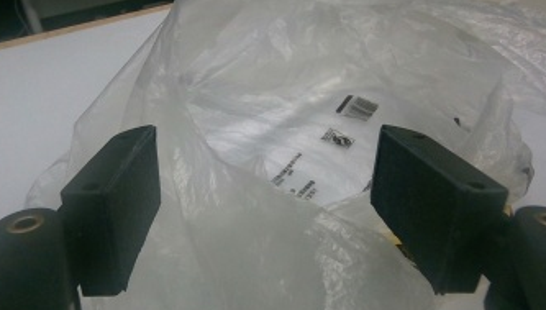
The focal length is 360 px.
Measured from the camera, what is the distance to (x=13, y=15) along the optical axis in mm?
1427

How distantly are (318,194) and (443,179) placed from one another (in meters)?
0.152

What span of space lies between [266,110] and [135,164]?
8.54 inches

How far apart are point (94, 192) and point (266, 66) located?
0.222 metres

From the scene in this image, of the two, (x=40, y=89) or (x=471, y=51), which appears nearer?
(x=471, y=51)

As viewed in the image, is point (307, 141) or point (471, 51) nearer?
point (471, 51)

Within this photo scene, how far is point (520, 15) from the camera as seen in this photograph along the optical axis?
22.5 cm

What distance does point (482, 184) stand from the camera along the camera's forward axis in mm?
77

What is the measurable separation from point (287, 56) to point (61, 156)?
7.17 inches

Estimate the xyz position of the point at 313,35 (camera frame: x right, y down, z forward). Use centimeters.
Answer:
(3.1, -9.2, 27.8)

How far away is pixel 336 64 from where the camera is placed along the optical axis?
12.43 inches

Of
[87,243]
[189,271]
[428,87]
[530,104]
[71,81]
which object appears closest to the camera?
[87,243]

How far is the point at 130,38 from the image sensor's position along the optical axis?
1.299 feet

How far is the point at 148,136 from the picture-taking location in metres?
0.098

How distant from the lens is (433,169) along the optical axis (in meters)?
0.084

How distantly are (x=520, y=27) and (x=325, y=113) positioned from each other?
0.447 ft

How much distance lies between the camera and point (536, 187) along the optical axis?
260mm

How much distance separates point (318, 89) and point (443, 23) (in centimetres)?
11.4

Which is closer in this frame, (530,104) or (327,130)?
(530,104)

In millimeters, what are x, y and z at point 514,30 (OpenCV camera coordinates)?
(140, -73, 219)

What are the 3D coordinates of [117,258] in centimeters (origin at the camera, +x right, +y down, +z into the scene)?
(-3.4, 2.3, 7.5)

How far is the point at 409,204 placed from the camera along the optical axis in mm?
94

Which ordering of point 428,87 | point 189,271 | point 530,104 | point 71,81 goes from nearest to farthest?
1. point 189,271
2. point 530,104
3. point 428,87
4. point 71,81
